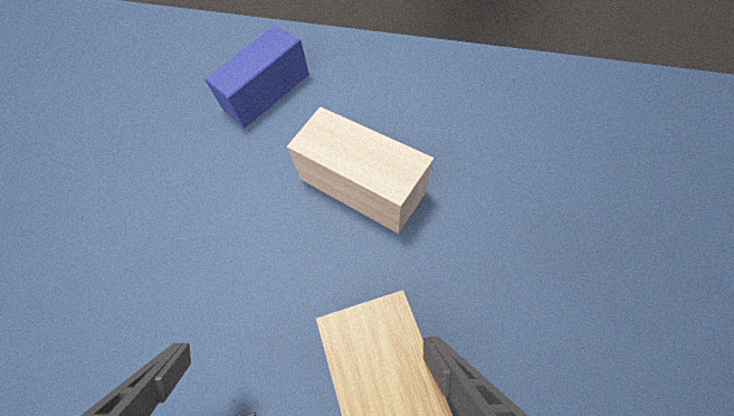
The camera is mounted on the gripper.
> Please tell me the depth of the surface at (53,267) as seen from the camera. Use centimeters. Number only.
19.0
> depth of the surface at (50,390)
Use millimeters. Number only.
157
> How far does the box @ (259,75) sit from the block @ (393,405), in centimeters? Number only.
19.7
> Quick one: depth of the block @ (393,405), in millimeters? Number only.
127
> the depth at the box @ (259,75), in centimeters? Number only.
21.5
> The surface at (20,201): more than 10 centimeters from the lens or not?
Yes.
